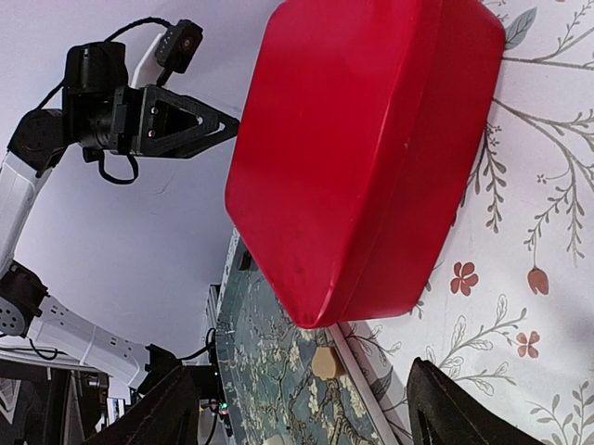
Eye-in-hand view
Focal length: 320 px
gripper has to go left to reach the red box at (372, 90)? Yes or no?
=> no
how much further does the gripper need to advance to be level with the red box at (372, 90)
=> 0.057 meters or so.
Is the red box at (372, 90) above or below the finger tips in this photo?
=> In the photo, the red box at (372, 90) is above the finger tips.
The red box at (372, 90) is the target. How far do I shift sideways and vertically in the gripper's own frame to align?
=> It's 0.026 meters to the right and 0.085 meters up in the gripper's frame.
